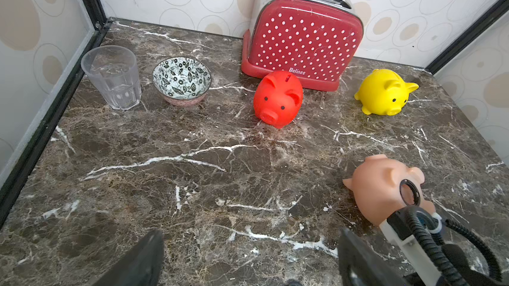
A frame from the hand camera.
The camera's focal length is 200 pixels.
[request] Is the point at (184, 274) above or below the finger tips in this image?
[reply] below
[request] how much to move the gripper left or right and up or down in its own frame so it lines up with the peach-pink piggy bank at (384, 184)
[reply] 22.1 cm right and 13.5 cm down
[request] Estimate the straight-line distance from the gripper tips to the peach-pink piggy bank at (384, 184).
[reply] 32.2 cm
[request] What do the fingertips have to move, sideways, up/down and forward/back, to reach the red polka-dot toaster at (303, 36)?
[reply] 11.9 cm right, 5.9 cm up and 42.0 cm forward
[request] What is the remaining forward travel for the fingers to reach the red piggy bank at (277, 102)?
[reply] 30.9 cm
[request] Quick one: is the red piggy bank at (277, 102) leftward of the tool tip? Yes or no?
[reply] no
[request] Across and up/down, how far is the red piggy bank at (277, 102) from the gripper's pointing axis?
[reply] 5.4 cm right and 4.5 cm down
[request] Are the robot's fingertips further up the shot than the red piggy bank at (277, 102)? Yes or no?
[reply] no
